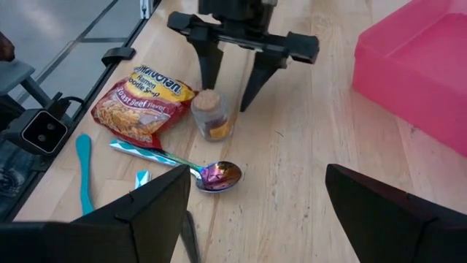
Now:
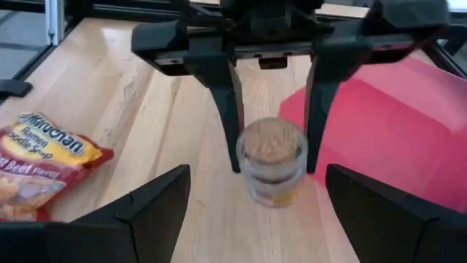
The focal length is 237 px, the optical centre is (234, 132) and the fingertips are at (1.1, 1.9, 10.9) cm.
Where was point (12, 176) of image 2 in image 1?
[134, 109]
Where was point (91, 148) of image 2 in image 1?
[186, 89]
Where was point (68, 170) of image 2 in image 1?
[171, 105]
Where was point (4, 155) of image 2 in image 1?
[127, 95]
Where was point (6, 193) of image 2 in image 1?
[132, 120]
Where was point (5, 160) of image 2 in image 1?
[128, 98]
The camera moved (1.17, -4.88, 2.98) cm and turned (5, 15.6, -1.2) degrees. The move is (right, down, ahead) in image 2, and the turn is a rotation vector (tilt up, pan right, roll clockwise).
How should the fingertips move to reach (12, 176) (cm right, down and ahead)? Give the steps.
In image 1: (134, 109)
Lens distortion: small
Corrected for the turn = (134, 109) rotated by (-5, -15.6, 1.2) degrees = (47, 124)
Disparity in y = 124 − 176 = -52 px
Pixels from centre = 124 − 132 = -8 px
Depth = (focal length × move down − pixels from centre × move ahead) / disparity = (237 × (-4.88) − (-8) × 2.98) / (-52) = (-1156.56 − (-23.84)) / (-52) = -1132.72 / (-52) = 21.8 cm
Right of the camera ≈ -20.8 cm
Down from the camera ≈ 4.2 cm
Offset = (right, down, depth) − fingertips = (-20.8, 4.2, 21.8) − (1.1, 1.9, 10.9) = (-21.9, 2.3, 10.9) cm
Between the fingers? no
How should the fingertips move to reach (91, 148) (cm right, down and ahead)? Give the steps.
In image 1: (186, 89)
Lens distortion: small
Corrected for the turn = (186, 89) rotated by (-5, -15.6, 1.2) degrees = (115, 105)
Disparity in y = 105 − 148 = -43 px
Pixels from centre = 105 − 132 = -27 px
Depth = (focal length × move down − pixels from centre × move ahead) / disparity = (237 × (-4.88) − (-27) × 2.98) / (-43) = (-1156.56 − (-80.46)) / (-43) = -1076.1 / (-43) = 25.0 cm
Right of the camera ≈ -15.3 cm
Down from the camera ≈ 1.8 cm
Offset = (right, down, depth) − fingertips = (-15.3, 1.8, 25.0) − (1.1, 1.9, 10.9) = (-16.4, -0.1, 14.1) cm
Between the fingers? no
